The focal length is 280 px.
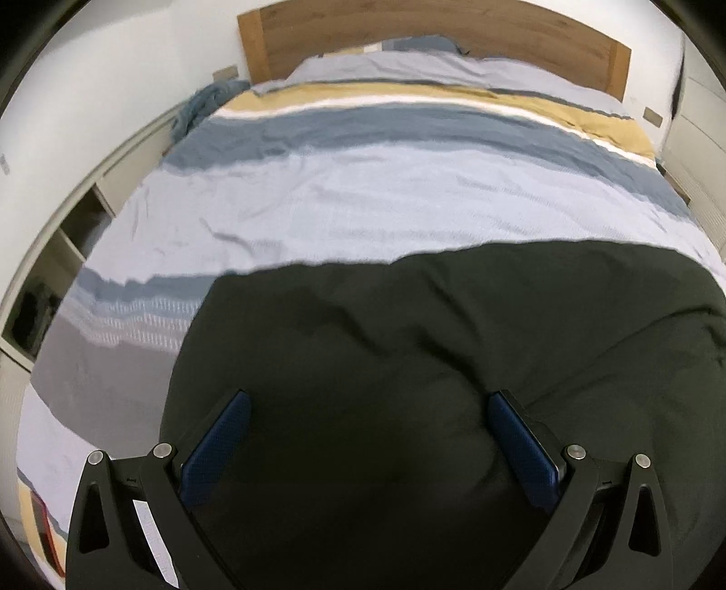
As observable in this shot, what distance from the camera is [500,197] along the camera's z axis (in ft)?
1.120

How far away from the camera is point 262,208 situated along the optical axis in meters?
0.358

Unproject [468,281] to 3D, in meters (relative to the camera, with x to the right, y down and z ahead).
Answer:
(0.050, -0.014, 0.134)

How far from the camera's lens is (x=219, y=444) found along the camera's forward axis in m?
0.075

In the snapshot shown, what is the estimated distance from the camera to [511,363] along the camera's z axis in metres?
0.115

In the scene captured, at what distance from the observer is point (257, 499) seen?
8.4cm

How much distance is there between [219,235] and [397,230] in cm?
24.0

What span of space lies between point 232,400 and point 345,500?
0.183 ft

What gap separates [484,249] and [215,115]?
0.952 metres

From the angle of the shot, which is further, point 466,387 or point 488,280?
point 488,280

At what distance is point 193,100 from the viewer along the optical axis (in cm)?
81.3

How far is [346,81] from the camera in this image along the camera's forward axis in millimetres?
706

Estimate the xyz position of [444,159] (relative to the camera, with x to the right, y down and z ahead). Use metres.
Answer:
(0.124, -0.247, 0.402)

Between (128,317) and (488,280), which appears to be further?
(128,317)

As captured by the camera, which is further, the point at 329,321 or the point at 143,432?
the point at 143,432

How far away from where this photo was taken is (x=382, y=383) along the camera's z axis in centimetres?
11.4

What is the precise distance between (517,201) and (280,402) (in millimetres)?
389

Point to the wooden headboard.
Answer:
(453, 32)

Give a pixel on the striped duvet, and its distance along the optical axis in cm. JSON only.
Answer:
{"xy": [409, 195], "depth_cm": 34.7}
